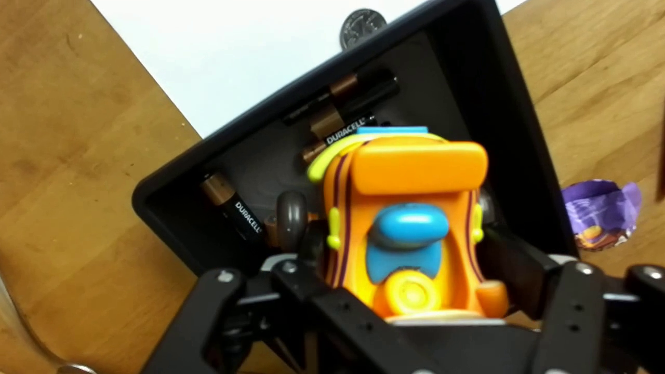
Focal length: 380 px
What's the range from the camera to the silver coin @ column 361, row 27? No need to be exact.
19 cm
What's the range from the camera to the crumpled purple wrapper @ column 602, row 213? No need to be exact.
23 cm
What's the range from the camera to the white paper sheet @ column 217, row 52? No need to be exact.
18 cm
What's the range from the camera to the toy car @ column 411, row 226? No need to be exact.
13 cm
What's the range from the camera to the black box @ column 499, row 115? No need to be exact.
18 cm
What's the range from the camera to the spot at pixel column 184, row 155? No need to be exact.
16 cm
